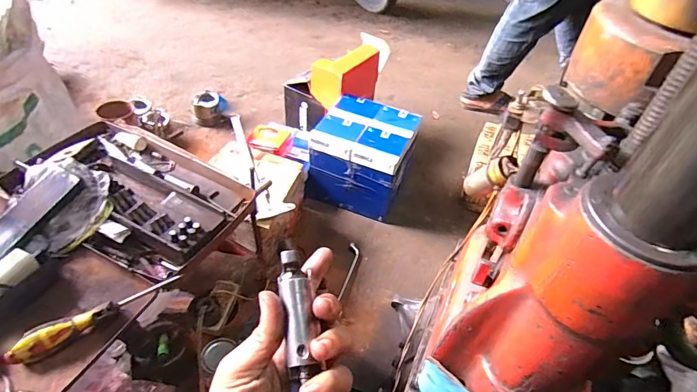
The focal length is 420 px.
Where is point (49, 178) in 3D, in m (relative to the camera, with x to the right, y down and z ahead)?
(-0.443, -0.025, 0.628)

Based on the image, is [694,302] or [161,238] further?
[161,238]

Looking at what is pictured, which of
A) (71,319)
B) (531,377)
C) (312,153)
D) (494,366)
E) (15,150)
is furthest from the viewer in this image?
(312,153)

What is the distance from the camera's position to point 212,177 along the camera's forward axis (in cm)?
71.6

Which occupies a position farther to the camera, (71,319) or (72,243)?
(72,243)

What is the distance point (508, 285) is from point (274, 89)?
4.776 feet

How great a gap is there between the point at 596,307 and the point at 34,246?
673mm

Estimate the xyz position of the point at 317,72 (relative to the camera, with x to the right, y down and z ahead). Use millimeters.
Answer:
(-85, -346, 1199)

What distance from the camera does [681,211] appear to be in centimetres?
25.2

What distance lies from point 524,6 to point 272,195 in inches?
39.05

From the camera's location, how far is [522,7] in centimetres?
132.9

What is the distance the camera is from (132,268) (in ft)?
1.883

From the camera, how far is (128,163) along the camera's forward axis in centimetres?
71.0

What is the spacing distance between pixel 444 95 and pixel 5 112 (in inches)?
53.54

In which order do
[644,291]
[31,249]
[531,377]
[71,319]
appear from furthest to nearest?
[31,249]
[71,319]
[531,377]
[644,291]

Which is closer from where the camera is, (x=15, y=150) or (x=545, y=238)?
(x=545, y=238)

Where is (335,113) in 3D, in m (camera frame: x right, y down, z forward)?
(-0.034, -0.220, 1.146)

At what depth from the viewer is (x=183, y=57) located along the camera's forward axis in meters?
1.681

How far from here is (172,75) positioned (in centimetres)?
163.1

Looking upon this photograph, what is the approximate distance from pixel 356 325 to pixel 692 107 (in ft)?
2.629

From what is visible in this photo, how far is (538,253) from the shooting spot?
34.1 centimetres

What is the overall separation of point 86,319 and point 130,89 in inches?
50.36

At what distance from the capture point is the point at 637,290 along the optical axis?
0.890ft
